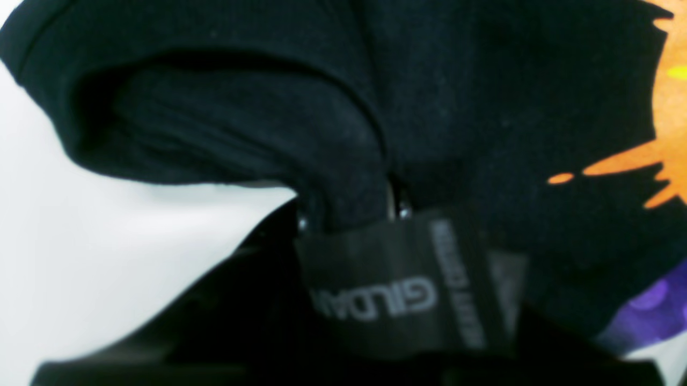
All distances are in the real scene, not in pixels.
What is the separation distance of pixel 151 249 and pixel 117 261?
0.017 metres

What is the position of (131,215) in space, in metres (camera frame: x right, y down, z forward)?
(-0.085, 0.008, 0.113)

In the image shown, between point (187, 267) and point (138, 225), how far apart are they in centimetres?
2.5

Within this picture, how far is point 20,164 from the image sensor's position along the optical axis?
10.7 centimetres

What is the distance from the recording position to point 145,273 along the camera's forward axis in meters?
0.120

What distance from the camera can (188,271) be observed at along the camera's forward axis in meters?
0.119

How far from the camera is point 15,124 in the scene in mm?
102

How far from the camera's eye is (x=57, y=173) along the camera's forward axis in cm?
10.8

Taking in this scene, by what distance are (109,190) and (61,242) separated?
1.33 inches

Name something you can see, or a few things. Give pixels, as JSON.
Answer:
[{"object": "T-shirt", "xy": [456, 107]}]

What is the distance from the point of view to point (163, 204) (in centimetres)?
11.1

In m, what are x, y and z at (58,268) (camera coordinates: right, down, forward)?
(-0.122, 0.030, 0.120)

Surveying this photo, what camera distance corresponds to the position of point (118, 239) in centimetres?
11.6

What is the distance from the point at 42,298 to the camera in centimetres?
12.5

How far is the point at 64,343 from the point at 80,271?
4.3 centimetres
